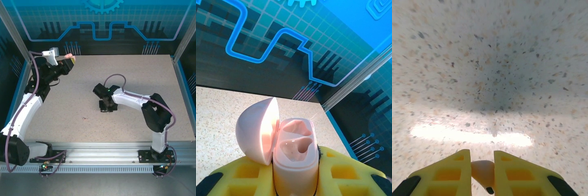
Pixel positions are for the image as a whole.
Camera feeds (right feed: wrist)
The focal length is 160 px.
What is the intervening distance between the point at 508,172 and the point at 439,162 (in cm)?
3.2

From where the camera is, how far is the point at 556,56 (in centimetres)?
11.2

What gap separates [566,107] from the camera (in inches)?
4.81

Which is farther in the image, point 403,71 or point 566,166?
point 566,166

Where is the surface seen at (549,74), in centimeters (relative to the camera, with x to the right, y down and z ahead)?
(4.2, -1.6, 11.5)

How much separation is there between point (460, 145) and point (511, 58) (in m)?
0.081

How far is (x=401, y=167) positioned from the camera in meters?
0.141

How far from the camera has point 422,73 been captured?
0.116 meters

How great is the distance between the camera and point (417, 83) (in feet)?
0.389

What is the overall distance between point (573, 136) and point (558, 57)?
6.3 centimetres

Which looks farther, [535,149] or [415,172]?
[535,149]

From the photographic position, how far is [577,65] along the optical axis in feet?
0.372

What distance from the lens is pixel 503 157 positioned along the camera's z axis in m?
0.082

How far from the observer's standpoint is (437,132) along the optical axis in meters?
0.130

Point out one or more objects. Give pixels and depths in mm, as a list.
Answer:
- tiny pink earbud (483, 170): 92 mm

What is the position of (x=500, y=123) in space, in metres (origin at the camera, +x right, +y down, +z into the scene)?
(0.008, 0.020, 0.127)

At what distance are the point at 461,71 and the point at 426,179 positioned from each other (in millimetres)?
76

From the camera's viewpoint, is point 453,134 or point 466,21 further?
point 453,134
